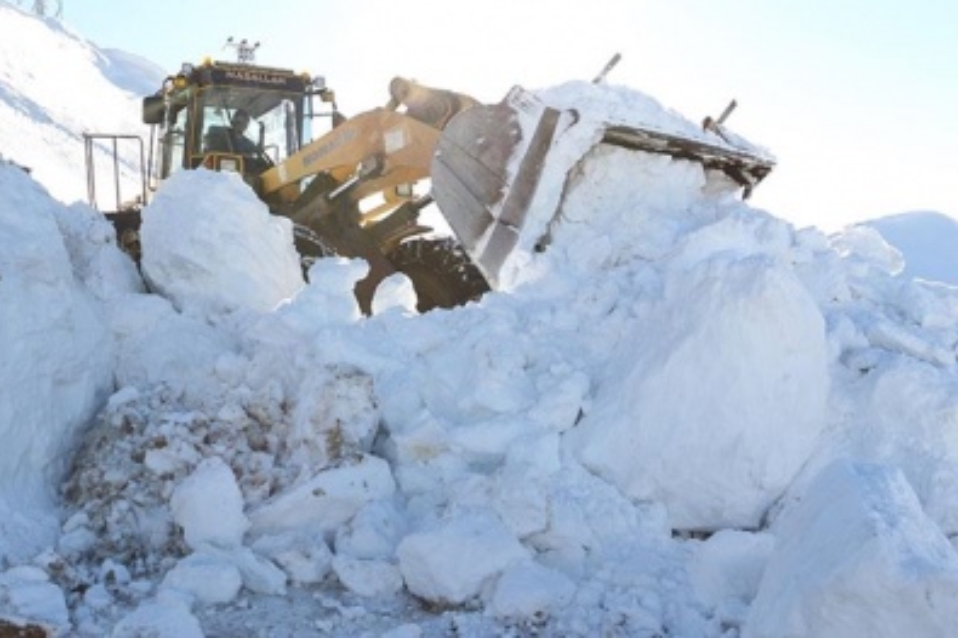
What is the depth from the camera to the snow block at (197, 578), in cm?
360.7
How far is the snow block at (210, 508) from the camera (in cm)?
393.8
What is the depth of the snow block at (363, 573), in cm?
369.7
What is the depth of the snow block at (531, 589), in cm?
344.3
